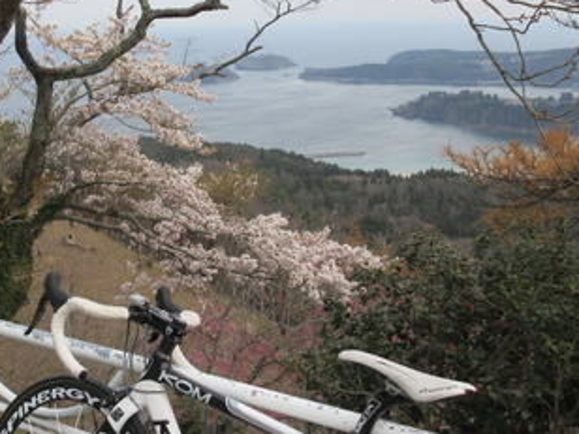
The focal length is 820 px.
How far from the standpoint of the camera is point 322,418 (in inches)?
84.7

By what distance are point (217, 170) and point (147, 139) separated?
1.81 m

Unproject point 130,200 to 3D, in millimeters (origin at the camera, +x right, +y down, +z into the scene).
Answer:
(-2943, -309, 14920)

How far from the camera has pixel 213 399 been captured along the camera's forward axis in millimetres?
2126

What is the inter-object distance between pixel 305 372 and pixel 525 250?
1.82 m

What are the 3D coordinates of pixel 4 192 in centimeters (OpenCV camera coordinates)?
(-451, -38, 1252)

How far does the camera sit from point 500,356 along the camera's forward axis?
565 centimetres

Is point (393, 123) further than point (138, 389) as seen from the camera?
Yes

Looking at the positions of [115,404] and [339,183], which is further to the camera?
[339,183]

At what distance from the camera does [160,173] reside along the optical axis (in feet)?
50.4

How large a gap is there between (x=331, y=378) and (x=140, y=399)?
4.06 metres

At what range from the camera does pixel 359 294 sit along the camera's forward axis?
260 inches

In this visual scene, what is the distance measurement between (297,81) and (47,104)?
2975cm

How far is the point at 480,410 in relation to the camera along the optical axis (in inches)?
223

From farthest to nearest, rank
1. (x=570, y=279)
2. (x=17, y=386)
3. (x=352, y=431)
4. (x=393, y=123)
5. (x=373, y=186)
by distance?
(x=393, y=123), (x=373, y=186), (x=17, y=386), (x=570, y=279), (x=352, y=431)

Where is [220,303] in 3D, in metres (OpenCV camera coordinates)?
(-1.29, 1.60, 15.22)

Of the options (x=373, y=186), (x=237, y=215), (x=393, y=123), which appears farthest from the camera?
(x=393, y=123)

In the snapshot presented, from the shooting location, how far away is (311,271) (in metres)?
14.3

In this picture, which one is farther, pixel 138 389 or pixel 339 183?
pixel 339 183

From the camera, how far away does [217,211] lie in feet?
51.8

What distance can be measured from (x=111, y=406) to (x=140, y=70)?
12.8 metres

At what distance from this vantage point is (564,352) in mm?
5335

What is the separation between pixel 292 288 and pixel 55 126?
15.8 feet
